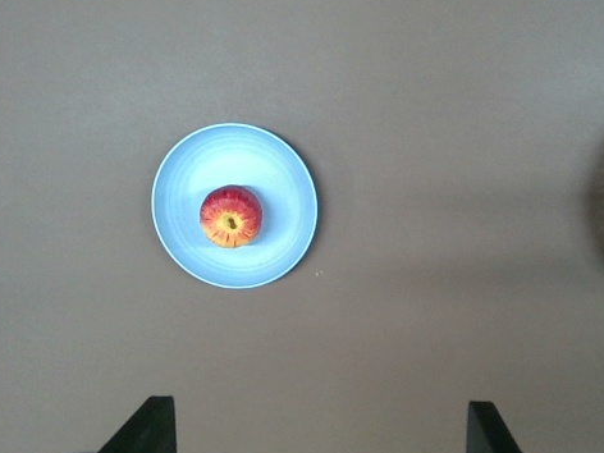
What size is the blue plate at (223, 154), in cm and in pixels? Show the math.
Actual size ≈ 19.8 cm
Edges: (234, 124), (234, 288)
Size in the image = 288 − 124 = 164 px
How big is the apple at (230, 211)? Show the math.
Actual size ≈ 7.1 cm
Edges: (230, 184), (230, 247)
Size in the image = 247 − 184 = 63 px
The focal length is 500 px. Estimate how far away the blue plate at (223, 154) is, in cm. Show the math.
Depth = focal length × actual size ÷ size in the image = 500 × 19.8 ÷ 164 = 60.4 cm
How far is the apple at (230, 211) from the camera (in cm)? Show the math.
Depth = focal length × actual size ÷ size in the image = 500 × 7.1 ÷ 63 = 56.3 cm
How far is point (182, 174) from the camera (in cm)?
59.9
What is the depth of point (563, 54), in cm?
57.8
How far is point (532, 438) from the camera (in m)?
0.68
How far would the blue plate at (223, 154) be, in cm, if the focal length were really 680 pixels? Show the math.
Depth = focal length × actual size ÷ size in the image = 680 × 19.8 ÷ 164 = 82.1 cm
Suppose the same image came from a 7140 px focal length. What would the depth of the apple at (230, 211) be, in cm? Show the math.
Depth = focal length × actual size ÷ size in the image = 7140 × 7.1 ÷ 63 = 804.7 cm
